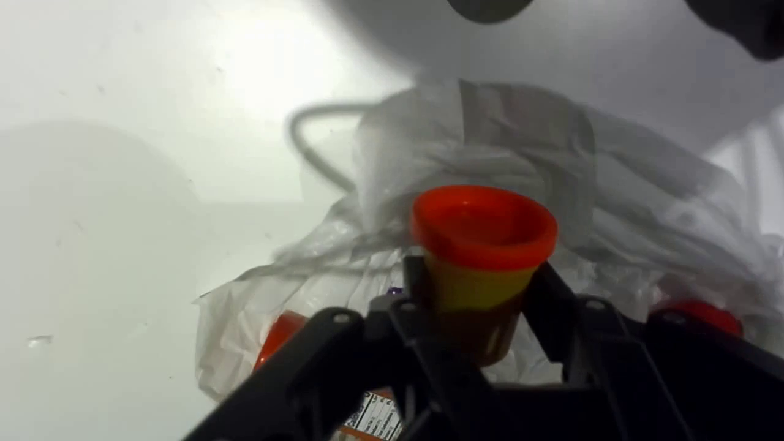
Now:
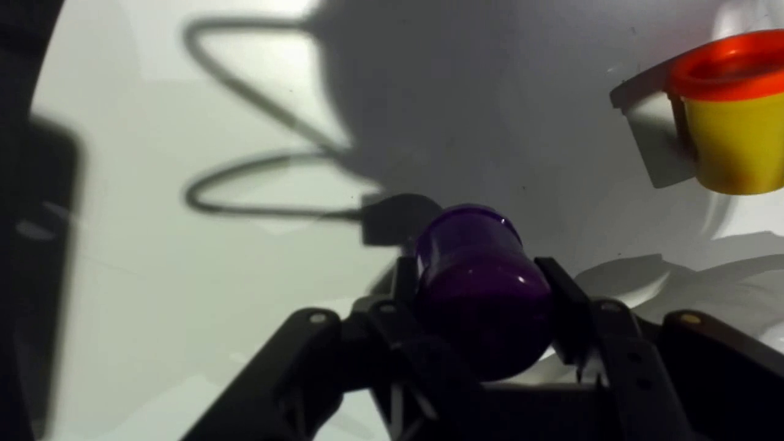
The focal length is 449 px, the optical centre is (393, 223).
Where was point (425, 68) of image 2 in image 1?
out of view
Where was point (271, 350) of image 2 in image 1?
on the gripper
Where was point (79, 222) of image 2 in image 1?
out of view
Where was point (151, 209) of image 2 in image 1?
out of view
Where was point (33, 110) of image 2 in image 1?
out of view
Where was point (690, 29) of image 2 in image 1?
out of view
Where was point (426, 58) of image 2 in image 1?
out of view
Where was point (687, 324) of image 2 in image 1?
on the gripper
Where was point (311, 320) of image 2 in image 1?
on the gripper
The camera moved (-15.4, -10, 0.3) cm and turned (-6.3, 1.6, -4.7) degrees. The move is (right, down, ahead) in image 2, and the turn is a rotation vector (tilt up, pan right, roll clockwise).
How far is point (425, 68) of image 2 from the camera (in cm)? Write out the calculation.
Match in image 1: out of view, so can't triangulate
Estimated depth ≈ 20.4 cm
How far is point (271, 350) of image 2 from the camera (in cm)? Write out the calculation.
Match in image 1: it moves with the camera, so can't triangulate
Estimated depth ≈ 10.5 cm
